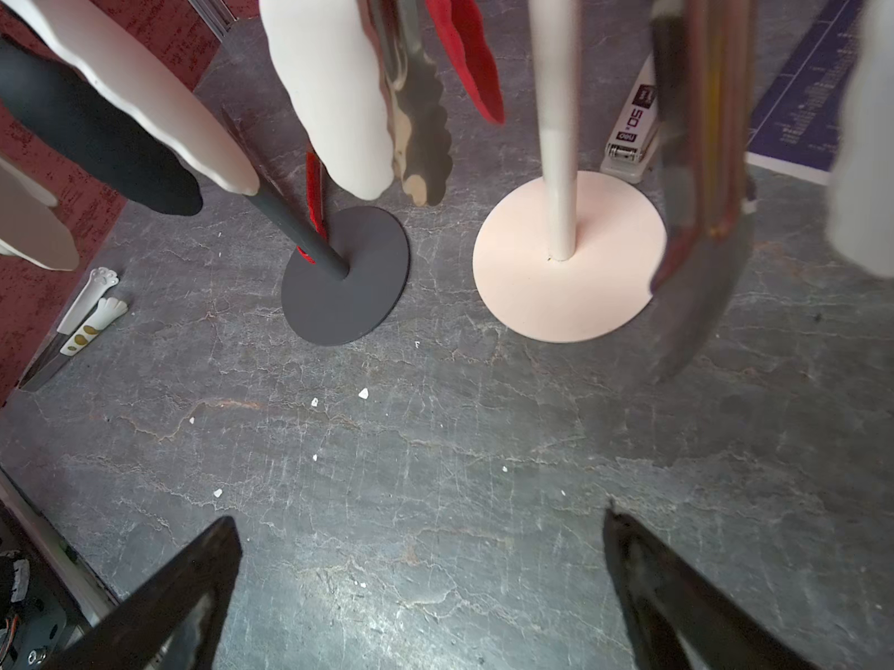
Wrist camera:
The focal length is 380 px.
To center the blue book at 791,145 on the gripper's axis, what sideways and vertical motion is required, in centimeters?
right: 25.2 / up: 7.7
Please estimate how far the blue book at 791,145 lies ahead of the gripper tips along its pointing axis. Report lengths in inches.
8.7
